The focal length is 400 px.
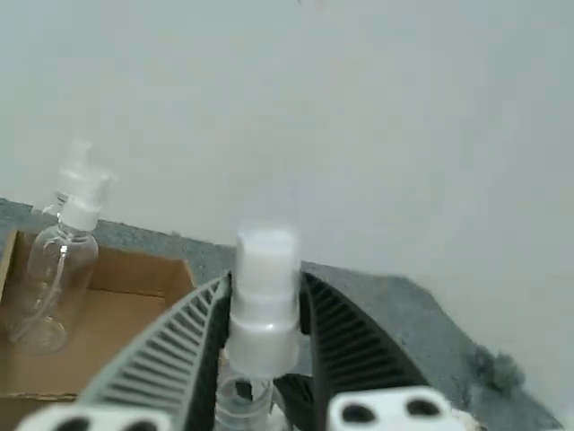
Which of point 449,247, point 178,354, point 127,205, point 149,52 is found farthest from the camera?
point 449,247

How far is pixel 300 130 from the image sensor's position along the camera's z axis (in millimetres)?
547

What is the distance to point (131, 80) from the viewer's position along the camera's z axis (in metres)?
0.430

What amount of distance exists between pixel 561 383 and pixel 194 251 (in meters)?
0.599

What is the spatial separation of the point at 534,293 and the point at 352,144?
387 millimetres

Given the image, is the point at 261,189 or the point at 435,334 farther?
the point at 435,334

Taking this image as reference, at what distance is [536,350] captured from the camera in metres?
0.642

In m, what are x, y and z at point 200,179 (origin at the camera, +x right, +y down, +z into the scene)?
(-0.111, -0.051, 0.526)

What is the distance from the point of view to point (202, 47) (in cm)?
44.0

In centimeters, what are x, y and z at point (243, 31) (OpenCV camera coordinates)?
(-4.6, -20.6, 44.9)

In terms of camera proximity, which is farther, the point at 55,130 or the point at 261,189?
the point at 261,189

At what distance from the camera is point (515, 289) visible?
679mm

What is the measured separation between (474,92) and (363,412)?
0.665 meters

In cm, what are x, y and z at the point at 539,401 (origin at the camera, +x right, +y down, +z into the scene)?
(40.5, 29.3, 64.4)

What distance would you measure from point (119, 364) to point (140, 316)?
32.4 centimetres

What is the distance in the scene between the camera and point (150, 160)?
1.594 feet

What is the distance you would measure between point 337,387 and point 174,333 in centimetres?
4.1

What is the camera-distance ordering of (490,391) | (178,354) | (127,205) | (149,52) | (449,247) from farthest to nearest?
1. (449,247)
2. (490,391)
3. (127,205)
4. (149,52)
5. (178,354)

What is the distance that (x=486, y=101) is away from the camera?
652 millimetres

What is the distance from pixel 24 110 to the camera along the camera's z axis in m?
0.406

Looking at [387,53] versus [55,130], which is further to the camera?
[387,53]

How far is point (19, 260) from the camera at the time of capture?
0.338 meters

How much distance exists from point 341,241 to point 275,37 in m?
0.360
